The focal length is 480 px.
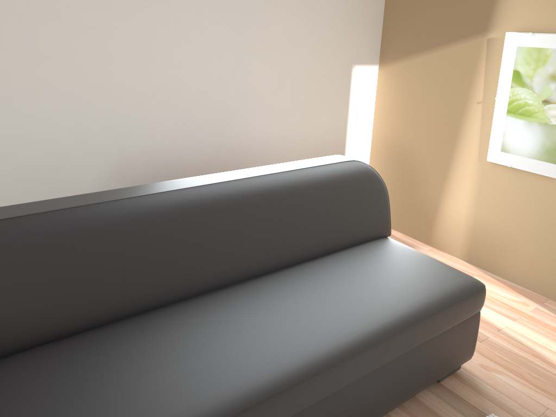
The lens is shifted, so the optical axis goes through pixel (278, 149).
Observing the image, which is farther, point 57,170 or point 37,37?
point 57,170

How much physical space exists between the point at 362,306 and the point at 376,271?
310 mm

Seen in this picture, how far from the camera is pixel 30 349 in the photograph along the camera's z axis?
1520 mm

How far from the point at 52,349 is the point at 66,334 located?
0.22 feet

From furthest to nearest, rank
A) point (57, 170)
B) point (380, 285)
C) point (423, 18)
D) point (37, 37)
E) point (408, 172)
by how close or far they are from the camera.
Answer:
point (408, 172)
point (423, 18)
point (57, 170)
point (37, 37)
point (380, 285)

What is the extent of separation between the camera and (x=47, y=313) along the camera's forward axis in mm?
1557

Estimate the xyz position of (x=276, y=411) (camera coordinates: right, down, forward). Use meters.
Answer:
(-0.01, 0.78, 1.43)

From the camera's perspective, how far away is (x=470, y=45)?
3140mm

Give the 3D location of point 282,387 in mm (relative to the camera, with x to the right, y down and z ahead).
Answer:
(14, 718, 1441)

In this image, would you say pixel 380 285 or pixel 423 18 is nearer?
pixel 380 285

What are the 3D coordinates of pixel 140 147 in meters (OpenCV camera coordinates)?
(-0.78, -0.01, 2.74)

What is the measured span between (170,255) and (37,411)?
0.67 metres

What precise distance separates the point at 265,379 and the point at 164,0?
2011mm

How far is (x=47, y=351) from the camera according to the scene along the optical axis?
4.97 ft

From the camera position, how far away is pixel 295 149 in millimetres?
3447

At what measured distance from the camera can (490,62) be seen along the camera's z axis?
3044 millimetres

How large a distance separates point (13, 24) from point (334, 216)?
1.77 metres

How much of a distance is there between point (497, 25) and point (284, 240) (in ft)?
6.49

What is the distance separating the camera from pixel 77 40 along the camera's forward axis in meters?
2.41

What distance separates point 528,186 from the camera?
293cm

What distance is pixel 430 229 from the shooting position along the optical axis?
355 cm

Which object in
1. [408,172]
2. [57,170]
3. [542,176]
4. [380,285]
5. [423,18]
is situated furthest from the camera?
[408,172]

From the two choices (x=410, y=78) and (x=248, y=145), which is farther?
(x=410, y=78)
